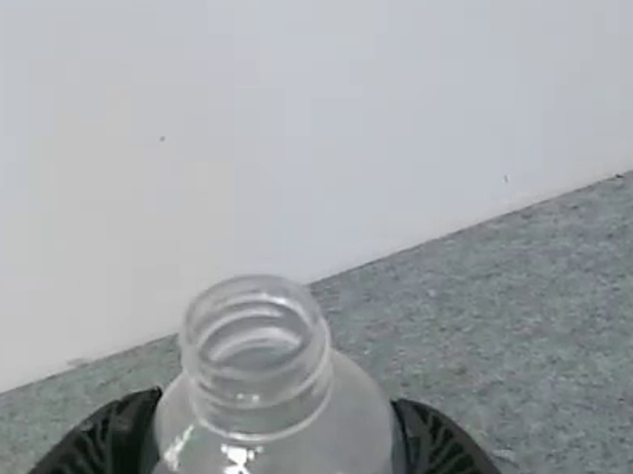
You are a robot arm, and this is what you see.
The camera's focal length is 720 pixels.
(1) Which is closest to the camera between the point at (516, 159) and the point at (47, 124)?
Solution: point at (47, 124)
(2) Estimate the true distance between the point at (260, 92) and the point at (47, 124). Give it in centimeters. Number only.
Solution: 13.1
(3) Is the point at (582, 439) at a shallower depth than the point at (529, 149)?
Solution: yes
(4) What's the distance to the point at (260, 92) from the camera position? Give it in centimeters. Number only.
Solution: 46.1
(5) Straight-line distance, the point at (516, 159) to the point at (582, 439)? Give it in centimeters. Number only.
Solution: 25.8
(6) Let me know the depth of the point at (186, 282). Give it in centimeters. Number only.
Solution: 49.3
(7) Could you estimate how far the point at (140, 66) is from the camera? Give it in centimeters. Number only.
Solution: 43.5
